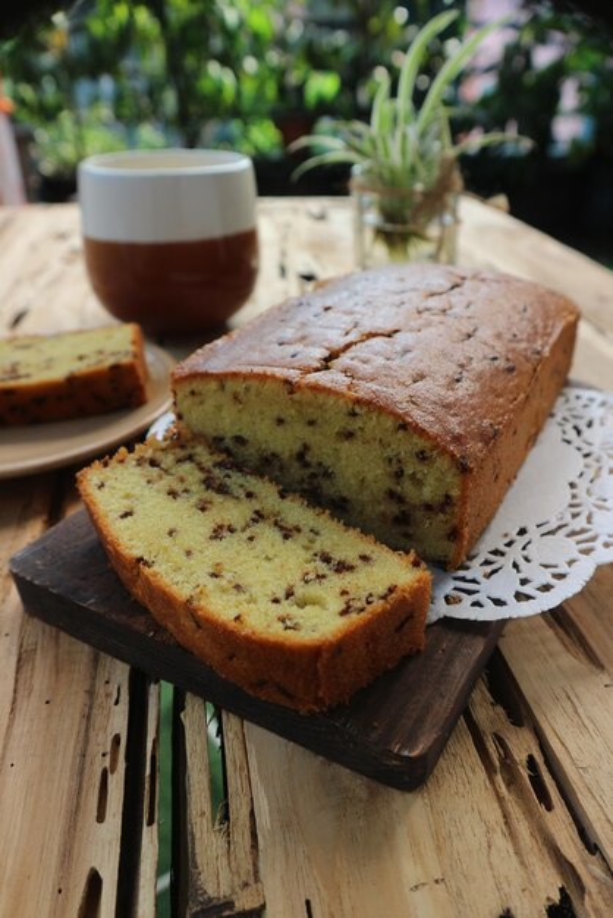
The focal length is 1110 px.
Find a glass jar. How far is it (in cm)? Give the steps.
Position in the image: (404, 223)
Edge pixels: (355, 220), (456, 228)
Size in the image = √((456 - 355)² + (228 - 220)²) = 101 px
True size ≈ 5.6 cm
Depth = focal length × true size / size in the image = 1110 × 5.6 / 101 = 61.5 cm
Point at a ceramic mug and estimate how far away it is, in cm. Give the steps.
Position in the image: (170, 235)
Edge pixels: (123, 153), (220, 324)
Size in the image = √((220 - 123)² + (324 - 153)²) = 197 px
True size ≈ 9.2 cm
Depth = focal length × true size / size in the image = 1110 × 9.2 / 197 = 51.8 cm
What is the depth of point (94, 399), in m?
0.461
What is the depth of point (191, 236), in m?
0.515
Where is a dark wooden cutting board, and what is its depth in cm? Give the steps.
Position in the image: (340, 735)
Edge pixels: (15, 577), (450, 726)
Size in the image = √((450 - 15)² + (726 - 577)²) = 460 px
True size ≈ 13.7 cm
Depth = focal length × true size / size in the image = 1110 × 13.7 / 460 = 33.1 cm
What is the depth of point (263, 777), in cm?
31.4
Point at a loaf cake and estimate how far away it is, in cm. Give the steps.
Position in the image: (390, 398)
Edge pixels: (176, 415), (563, 380)
Size in the image = √((563 - 176)² + (415 - 380)²) = 389 px
True size ≈ 13.7 cm
Depth = focal length × true size / size in the image = 1110 × 13.7 / 389 = 39.1 cm
